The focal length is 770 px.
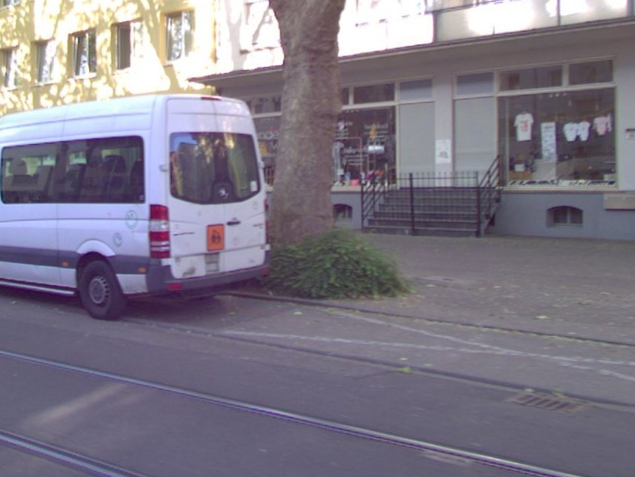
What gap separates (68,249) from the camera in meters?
9.07

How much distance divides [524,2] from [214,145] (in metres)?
12.8

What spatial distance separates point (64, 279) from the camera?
30.2 ft

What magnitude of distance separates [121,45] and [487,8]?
14812 millimetres

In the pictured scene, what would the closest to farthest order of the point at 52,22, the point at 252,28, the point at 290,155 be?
the point at 290,155, the point at 252,28, the point at 52,22

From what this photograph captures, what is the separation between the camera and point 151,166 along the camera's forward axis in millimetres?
8233

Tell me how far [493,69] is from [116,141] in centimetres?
1351

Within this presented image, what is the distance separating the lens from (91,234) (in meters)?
8.82

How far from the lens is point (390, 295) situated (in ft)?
34.3

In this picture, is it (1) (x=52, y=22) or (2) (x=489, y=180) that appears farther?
(1) (x=52, y=22)

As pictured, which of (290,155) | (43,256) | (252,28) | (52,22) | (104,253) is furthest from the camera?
(52,22)

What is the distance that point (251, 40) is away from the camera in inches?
968

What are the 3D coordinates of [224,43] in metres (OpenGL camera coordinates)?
(-3.07, 6.28, -25.04)

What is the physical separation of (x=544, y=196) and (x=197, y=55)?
12137 mm

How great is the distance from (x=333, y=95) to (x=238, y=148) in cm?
215

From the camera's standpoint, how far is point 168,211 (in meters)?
8.22

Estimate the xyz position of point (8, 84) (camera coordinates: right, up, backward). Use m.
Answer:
(-13.93, 6.71, -32.65)

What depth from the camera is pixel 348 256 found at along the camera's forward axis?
10.2 metres

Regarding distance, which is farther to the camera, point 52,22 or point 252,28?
point 52,22

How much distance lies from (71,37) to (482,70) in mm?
16971

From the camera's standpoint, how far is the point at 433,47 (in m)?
19.2

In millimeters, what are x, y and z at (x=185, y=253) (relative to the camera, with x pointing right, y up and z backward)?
(-1468, -165, -8436)

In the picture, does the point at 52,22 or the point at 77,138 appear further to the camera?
the point at 52,22
